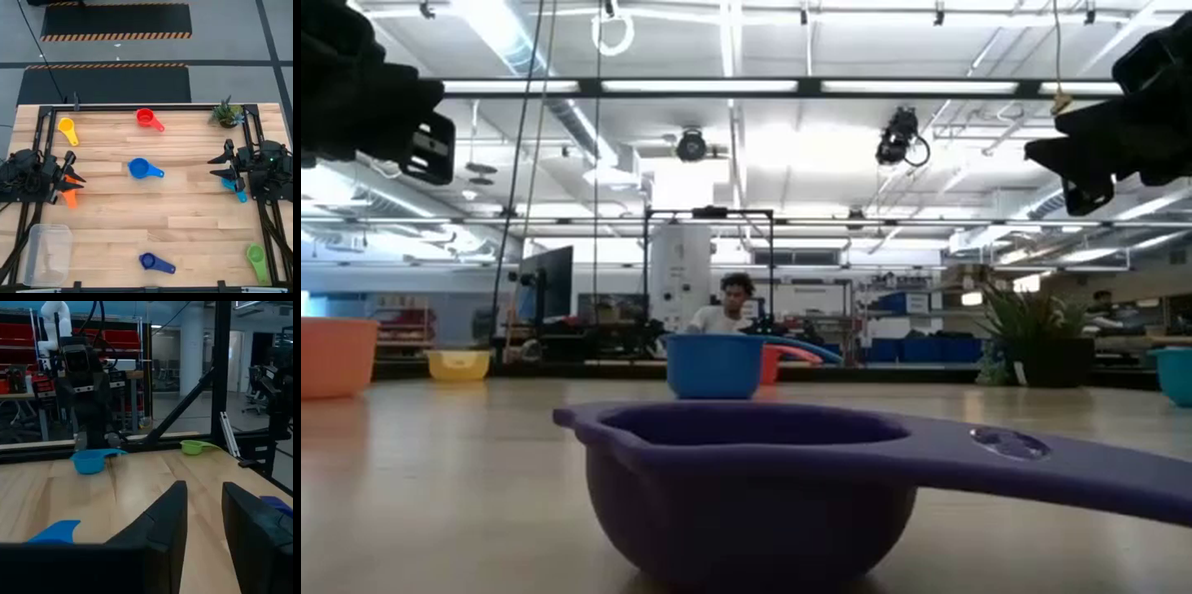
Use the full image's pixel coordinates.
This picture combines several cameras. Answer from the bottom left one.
1. What's the z-distance of point (135, 425) from the camera? Report lengths in centimetres. Just the number.
360.4
2. What's the z-distance of point (275, 416) from the camera? Report lengths in centimetres. Just the number.
83.7
3. What's the z-distance of the light blue cup near (89, 460) from the camera? Report lengths in centimetres. Just the number.
63.1
4. What's the z-distance of point (91, 479) from the camera? Report lengths in centimetres. Just the number.
61.7
5. What's the z-distance of point (265, 486) from the camera? Report lengths in centimetres. Just the number.
53.9
6. What's the z-distance of point (229, 313) from the camera? Report lengths in centimetres. Just the number.
70.6
7. Is the distance from the camera to point (31, 317) smaller than the distance from the camera to point (274, 383)? Return a boolean.
False
